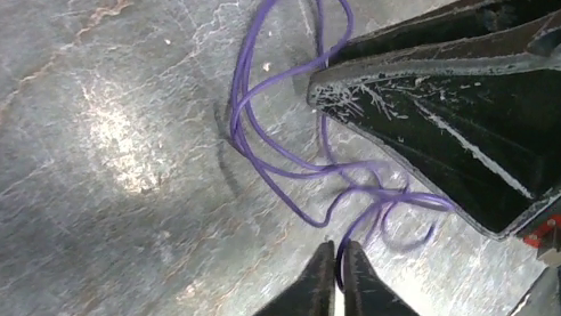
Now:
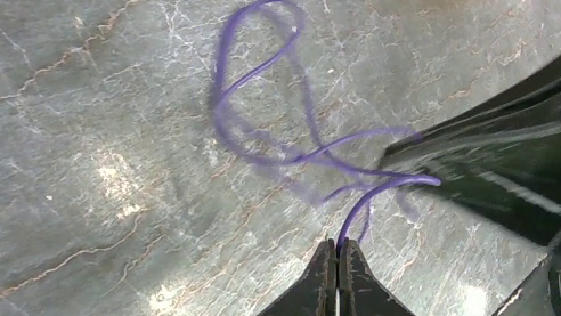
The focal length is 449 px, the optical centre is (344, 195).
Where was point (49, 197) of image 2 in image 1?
out of view
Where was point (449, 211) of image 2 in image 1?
[456, 237]
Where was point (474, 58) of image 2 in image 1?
hidden
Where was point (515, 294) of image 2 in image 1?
[524, 300]
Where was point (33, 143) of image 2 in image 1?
out of view
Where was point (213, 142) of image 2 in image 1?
[165, 235]
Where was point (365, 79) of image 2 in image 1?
hidden
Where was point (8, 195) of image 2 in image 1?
out of view
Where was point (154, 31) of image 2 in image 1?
[67, 113]
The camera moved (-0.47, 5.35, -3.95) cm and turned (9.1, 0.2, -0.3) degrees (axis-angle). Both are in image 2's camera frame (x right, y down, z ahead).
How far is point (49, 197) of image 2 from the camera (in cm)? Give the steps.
Same point in image 1: out of view, so can't triangulate
Depth by eye: about 13.4 cm
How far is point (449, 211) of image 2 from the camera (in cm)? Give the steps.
Same point in image 1: (456, 237)
Lens distortion: small
Without the rotation = (456, 237) rotated by (-9.1, -0.2, 0.3) degrees = (457, 311)
Parallax in y = 311 - 211 = 100 px
Pixels from centre = 311 - 195 = 116 px
Depth = (focal length * move down - pixels from centre * move ahead) / parallax = (449 * 5.35 - 116 * (-3.95)) / 100 = (2402.15 - (-458.2)) / 100 = 2860.35 / 100 = 28.6 cm
